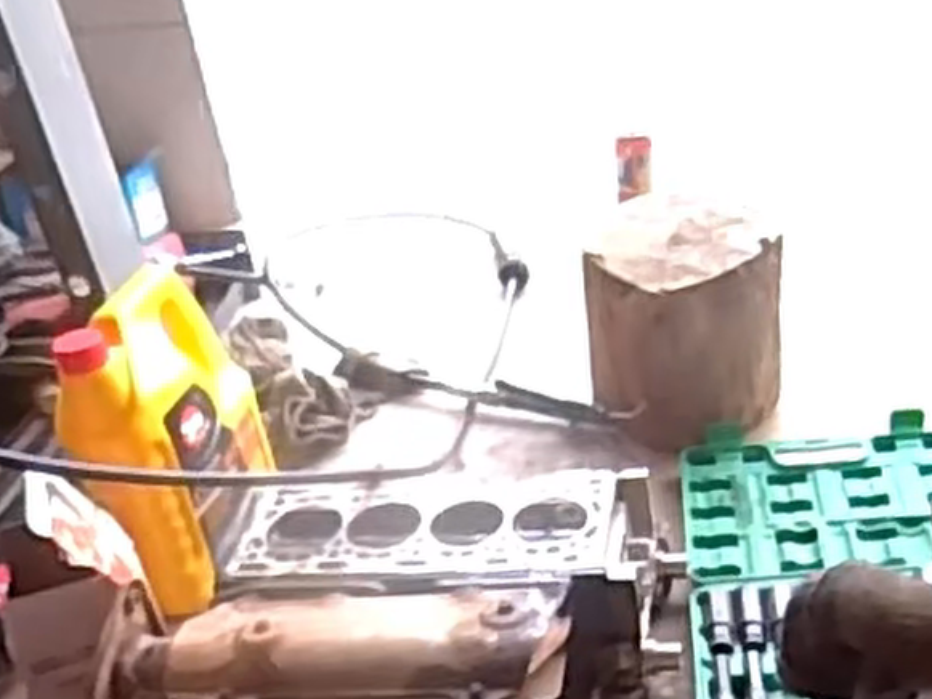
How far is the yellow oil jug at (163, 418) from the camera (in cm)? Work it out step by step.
Endpoints: (54, 341), (215, 598)
Real span ≈ 29.6 cm
Span in pixels = √((215 − 54)² + (598 − 341)²) = 303 px
Focal length ≈ 1250 px
Depth = focal length × real span ÷ span in pixels = 1250 × 29.6 ÷ 303 = 122.1 cm
